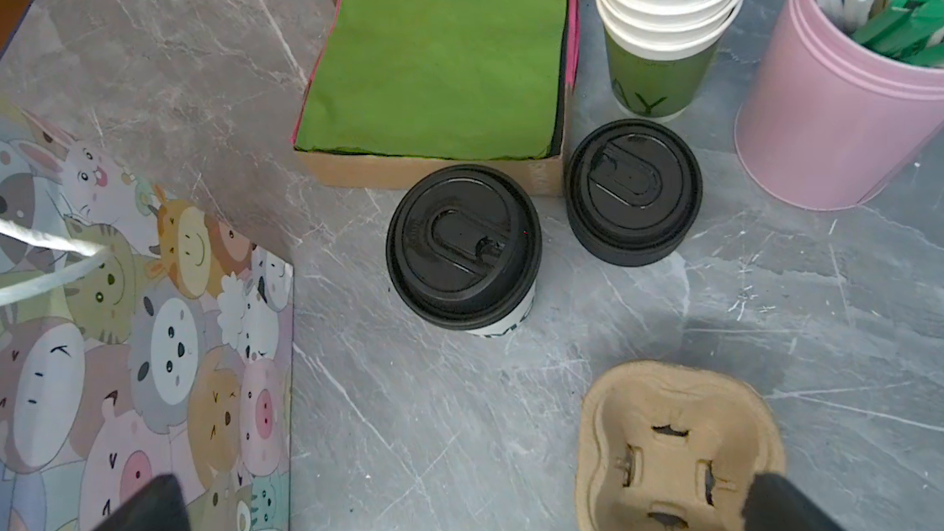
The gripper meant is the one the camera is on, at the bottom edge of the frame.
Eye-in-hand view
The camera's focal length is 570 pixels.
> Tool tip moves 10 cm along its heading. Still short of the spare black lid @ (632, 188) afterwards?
yes
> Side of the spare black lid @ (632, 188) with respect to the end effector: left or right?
right
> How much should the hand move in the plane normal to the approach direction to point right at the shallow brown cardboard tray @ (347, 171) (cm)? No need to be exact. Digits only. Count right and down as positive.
[-10, 10]
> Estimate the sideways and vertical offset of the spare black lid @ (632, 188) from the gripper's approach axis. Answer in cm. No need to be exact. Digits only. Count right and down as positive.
[11, 8]
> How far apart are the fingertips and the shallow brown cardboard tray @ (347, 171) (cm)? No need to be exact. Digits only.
37
